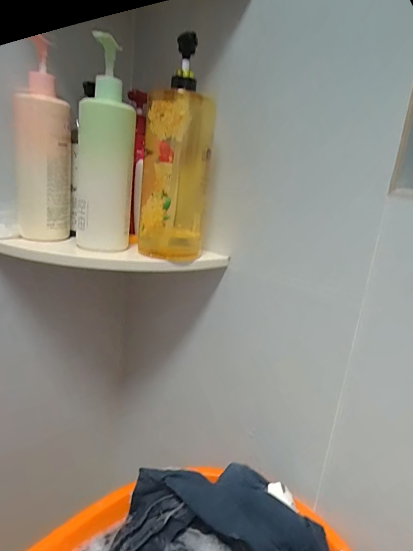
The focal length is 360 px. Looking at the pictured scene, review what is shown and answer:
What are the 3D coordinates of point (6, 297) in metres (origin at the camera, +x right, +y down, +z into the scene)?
(-0.330, 0.037, 0.593)

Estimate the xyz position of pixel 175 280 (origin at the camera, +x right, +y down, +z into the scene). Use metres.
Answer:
(-0.045, 0.008, 0.521)

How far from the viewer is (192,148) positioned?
0.505 metres

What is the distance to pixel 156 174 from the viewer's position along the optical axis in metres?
0.459

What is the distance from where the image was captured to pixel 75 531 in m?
0.473

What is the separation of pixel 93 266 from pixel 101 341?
19.1 centimetres

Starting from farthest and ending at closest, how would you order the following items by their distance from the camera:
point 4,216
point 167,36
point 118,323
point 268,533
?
point 167,36, point 118,323, point 4,216, point 268,533

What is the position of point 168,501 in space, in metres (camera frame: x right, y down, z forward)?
(-0.054, 0.320, 0.509)

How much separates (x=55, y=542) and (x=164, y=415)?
0.247 metres

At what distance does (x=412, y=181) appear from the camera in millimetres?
481

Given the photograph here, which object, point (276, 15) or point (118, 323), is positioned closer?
point (276, 15)

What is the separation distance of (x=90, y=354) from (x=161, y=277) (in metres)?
0.234

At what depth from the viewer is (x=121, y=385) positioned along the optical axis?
659 mm

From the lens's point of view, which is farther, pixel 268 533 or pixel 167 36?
pixel 167 36

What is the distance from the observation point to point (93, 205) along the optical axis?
57.9 cm

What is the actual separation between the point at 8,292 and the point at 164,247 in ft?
0.901

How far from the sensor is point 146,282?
0.504 metres

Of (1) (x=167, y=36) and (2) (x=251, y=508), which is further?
(1) (x=167, y=36)

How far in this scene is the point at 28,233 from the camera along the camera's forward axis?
526 mm

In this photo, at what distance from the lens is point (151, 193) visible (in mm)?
474

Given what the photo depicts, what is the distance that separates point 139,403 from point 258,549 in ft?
1.011

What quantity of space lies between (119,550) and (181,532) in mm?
84

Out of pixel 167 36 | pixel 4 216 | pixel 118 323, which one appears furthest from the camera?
pixel 167 36
